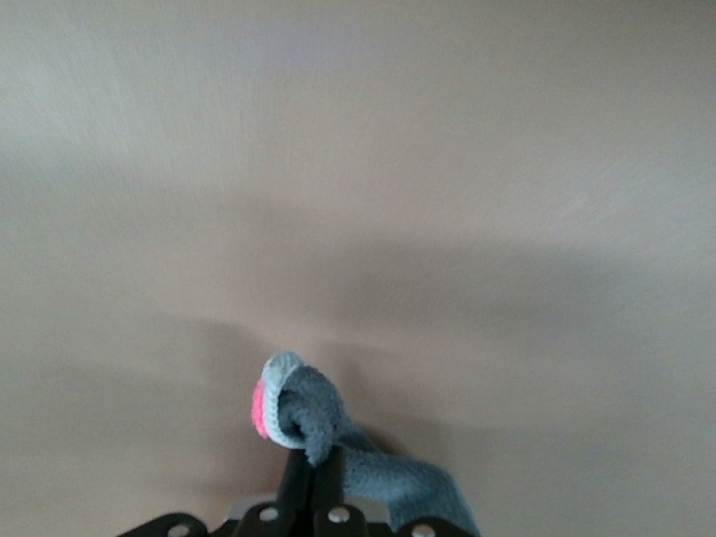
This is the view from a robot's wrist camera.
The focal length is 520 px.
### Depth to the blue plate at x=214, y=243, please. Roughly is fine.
I can't spot any blue plate.

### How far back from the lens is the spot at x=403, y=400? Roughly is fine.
About 20 cm

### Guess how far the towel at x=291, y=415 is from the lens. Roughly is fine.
About 14 cm

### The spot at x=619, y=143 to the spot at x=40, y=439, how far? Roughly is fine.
About 24 cm

